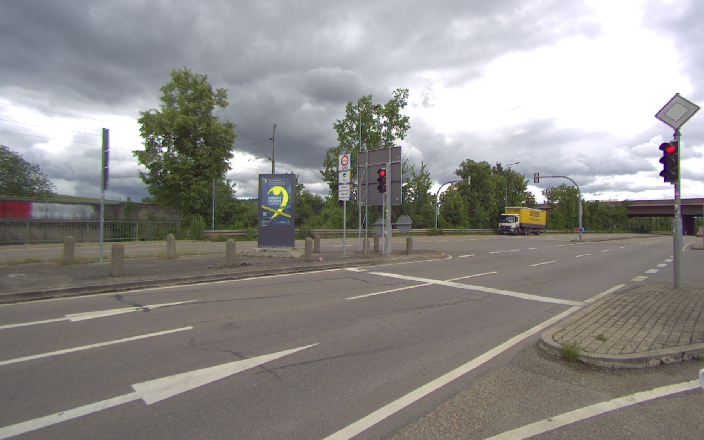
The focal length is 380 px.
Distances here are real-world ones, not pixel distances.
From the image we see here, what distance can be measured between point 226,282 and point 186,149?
18297 millimetres

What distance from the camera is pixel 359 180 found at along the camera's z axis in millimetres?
17127

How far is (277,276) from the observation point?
30.7 feet

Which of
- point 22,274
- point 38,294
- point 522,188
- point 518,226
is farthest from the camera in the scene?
point 522,188

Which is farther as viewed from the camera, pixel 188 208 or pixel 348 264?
pixel 188 208

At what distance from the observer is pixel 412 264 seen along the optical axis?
1252 cm

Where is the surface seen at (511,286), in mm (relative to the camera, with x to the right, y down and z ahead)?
(3613, 1444, 8678)

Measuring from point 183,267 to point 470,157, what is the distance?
5076cm

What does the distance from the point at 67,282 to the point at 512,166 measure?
6785 centimetres

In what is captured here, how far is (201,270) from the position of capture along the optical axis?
9198 millimetres

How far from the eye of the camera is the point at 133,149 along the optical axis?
74.9ft

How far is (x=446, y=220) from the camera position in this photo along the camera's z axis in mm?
49743

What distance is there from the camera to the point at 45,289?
6.92m

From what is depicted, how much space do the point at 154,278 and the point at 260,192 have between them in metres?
6.71

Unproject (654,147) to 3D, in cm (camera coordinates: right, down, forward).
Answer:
(719, -166, 912)

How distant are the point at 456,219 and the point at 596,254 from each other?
3452 cm

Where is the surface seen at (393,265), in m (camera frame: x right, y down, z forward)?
(1.32, 1.38, 12.11)

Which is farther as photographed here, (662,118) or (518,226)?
(518,226)

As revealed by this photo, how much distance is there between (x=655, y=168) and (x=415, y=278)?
6098mm

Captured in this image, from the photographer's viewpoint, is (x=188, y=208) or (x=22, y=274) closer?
(x=22, y=274)

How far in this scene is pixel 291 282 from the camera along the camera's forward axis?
28.3 feet

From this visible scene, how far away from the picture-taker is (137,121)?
22.4 meters

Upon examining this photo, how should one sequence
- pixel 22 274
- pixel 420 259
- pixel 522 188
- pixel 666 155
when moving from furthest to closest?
pixel 522 188 → pixel 420 259 → pixel 666 155 → pixel 22 274
